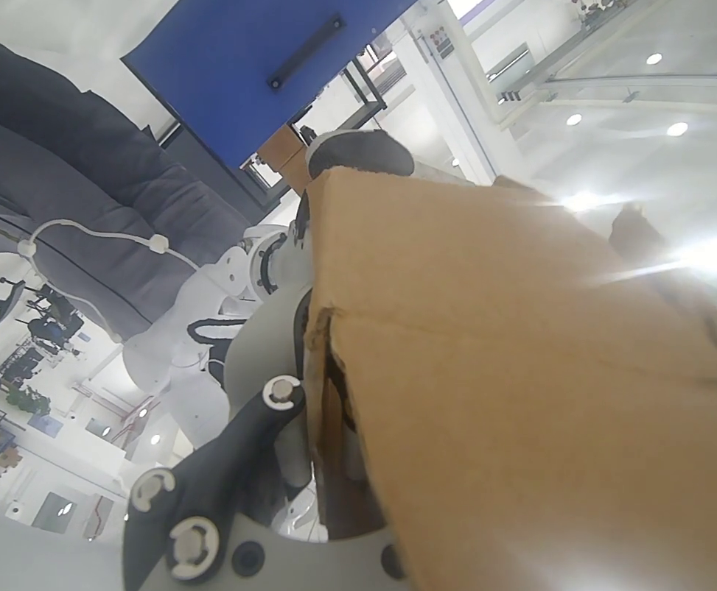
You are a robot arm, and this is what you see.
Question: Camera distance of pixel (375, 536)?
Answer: ~60 mm

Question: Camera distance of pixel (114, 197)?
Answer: ~710 mm

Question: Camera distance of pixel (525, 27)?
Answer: ~5175 mm

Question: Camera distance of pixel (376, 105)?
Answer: ~1732 mm

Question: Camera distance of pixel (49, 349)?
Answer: ~4663 mm

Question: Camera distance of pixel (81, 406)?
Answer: ~4893 mm

